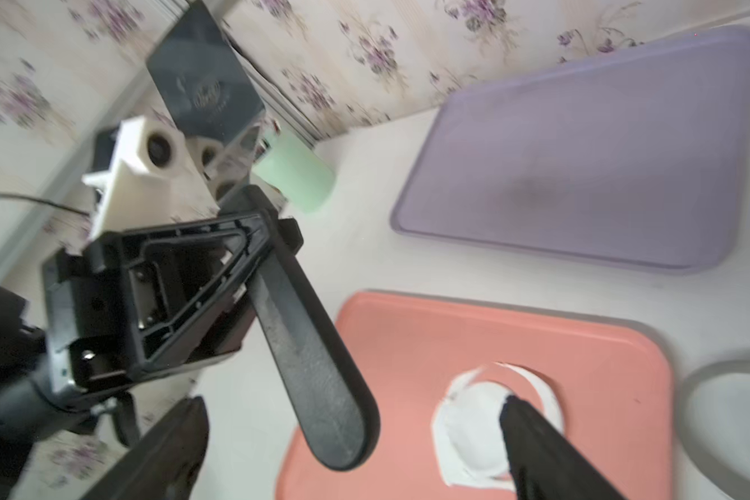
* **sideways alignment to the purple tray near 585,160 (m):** right by 0.268
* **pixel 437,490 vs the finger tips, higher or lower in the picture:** lower
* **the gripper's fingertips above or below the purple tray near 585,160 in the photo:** below
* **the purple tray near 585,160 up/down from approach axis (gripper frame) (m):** down by 0.061
